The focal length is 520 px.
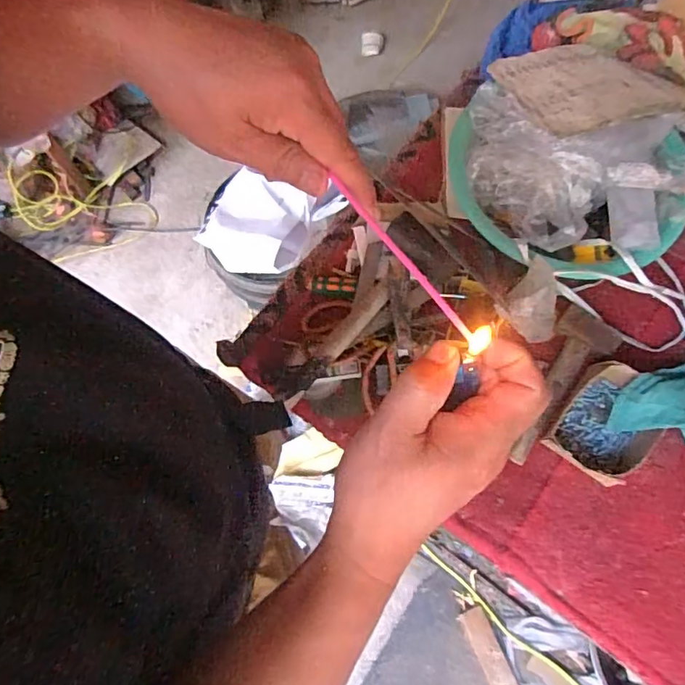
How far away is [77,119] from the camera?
71.79 inches

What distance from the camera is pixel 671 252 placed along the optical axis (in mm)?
728

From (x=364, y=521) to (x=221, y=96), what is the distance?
254mm

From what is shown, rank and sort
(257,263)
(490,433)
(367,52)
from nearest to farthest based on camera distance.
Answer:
(490,433), (257,263), (367,52)

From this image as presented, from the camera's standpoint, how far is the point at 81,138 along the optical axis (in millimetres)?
1871

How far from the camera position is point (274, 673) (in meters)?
0.295

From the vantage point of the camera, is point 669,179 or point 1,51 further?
point 669,179

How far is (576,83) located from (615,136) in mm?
101

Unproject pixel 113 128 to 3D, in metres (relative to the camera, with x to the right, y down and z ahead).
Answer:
(-0.832, -0.787, 1.887)

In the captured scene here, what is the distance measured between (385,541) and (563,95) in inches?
25.33

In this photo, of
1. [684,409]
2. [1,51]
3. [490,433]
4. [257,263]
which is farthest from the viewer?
[257,263]

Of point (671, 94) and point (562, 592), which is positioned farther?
point (671, 94)

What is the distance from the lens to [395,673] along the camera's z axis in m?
1.324

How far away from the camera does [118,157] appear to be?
1.902m

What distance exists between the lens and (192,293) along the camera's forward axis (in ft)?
5.659

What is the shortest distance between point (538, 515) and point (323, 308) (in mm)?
379

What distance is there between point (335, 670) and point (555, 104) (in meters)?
0.684

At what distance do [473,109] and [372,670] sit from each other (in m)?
1.314

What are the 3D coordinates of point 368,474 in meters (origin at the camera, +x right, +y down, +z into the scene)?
(0.015, 0.072, 0.290)

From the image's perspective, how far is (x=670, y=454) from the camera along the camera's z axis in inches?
25.31

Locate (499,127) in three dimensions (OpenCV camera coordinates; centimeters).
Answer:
(20.9, -28.3, 66.0)

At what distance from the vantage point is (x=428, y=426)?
28.7 cm

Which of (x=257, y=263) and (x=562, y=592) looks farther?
(x=257, y=263)
